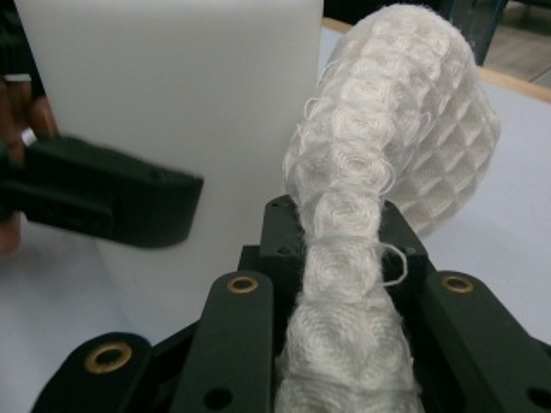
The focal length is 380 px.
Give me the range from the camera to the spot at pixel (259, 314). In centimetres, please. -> 6.3 cm
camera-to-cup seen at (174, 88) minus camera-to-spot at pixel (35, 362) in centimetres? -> -6.0 cm
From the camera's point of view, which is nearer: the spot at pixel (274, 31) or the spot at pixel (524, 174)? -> the spot at pixel (274, 31)
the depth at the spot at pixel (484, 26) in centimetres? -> 164.7 cm
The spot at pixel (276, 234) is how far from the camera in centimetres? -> 8.6 cm
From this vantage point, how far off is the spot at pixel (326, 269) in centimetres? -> 7.1 cm
